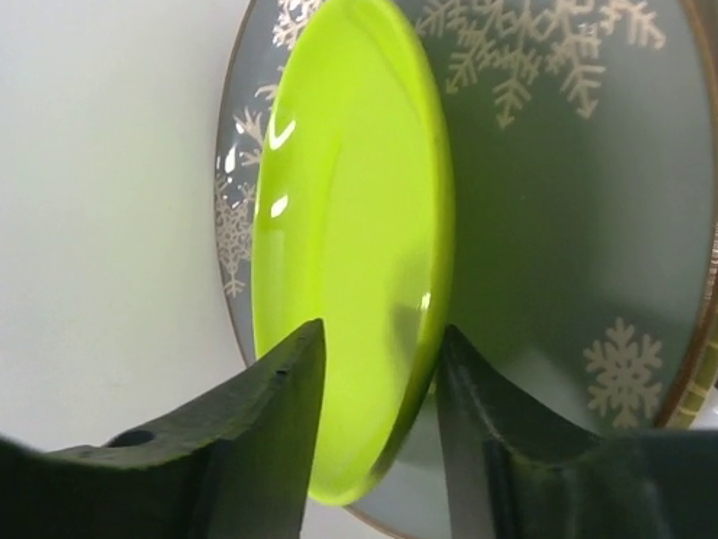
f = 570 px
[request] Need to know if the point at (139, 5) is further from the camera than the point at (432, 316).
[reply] yes
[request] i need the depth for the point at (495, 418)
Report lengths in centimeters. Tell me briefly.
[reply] 8.3 cm or so.
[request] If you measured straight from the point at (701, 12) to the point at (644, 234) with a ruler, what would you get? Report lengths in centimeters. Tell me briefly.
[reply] Best guess: 4.5 cm.
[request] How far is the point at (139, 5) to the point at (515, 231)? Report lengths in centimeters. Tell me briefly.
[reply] Roughly 18.6 cm in a straight line.
